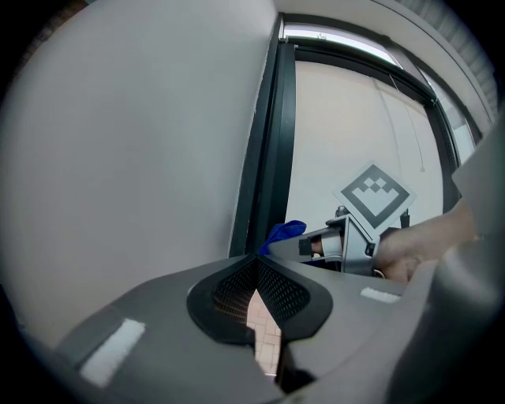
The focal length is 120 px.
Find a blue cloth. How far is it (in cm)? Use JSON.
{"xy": [295, 227], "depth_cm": 17.8}
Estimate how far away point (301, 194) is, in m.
0.309
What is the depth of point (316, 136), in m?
0.307
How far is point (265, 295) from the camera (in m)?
0.087
